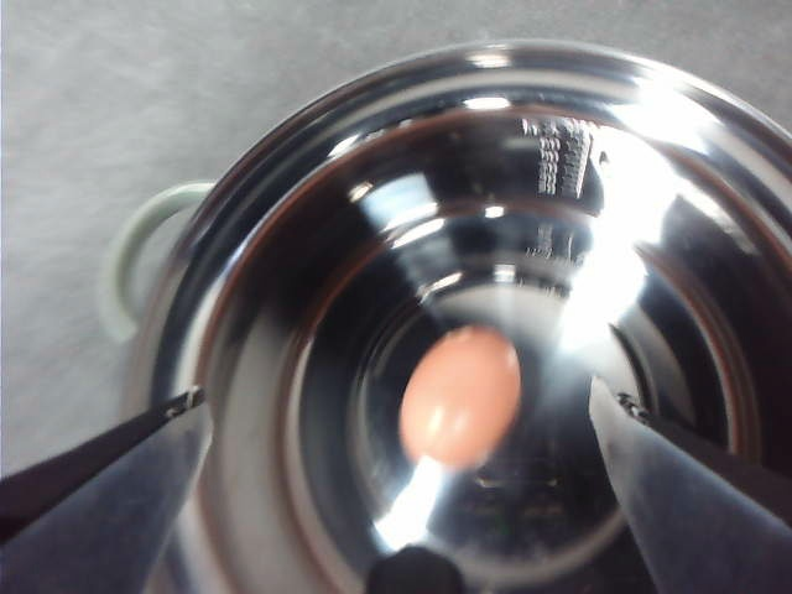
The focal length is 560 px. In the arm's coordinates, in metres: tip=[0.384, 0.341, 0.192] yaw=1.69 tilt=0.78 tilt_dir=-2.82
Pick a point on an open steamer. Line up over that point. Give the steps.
Open steamer: at (408, 311)
Spot straight below the gripper: (447, 448)
Gap right in the picture ≈ -0.021 m
Gap up in the picture ≈ 0.069 m
Picture right, in the arm's axes = (cos(yaw), sin(yaw)) = (cos(1.69), sin(1.69)) = (-0.119, 0.993)
Picture up, in the arm's axes = (-sin(yaw), cos(yaw)) = (-0.993, -0.119)
Move = gap right · picture right + gap up · picture up = -0.021 · (-0.119, 0.993) + 0.069 · (-0.993, -0.119) = (-0.066, -0.029) m
Target = tip + move = (0.384, 0.341) + (-0.066, -0.029) = (0.318, 0.312) m
Distance to move = √((-0.066)² + (-0.029)²) = 0.072 m
Lined up before moving (within 0.02 m)? 0.072 ≥ 0.02, so no
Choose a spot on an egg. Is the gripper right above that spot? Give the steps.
Egg: at (460, 394)
Spot straight below the gripper: (447, 448)
Gap right in the picture ≈ 0.007 m
Gap up in the picture ≈ 0.018 m
Picture right, in the arm's axes = (cos(yaw), sin(yaw)) = (cos(1.69), sin(1.69)) = (-0.119, 0.993)
Picture up, in the arm's axes = (-sin(yaw), cos(yaw)) = (-0.993, -0.119)
Move = gap right · picture right + gap up · picture up = 0.007 · (-0.119, 0.993) + 0.018 · (-0.993, -0.119) = (-0.019, 0.005) m
Target = tip + move = (0.384, 0.341) + (-0.019, 0.005) = (0.365, 0.346) m
Distance to move = √((-0.019)² + 0.005²) = 0.01965 m
Lined up (within 0.02 m)? 0.01965 < 0.02, so yes
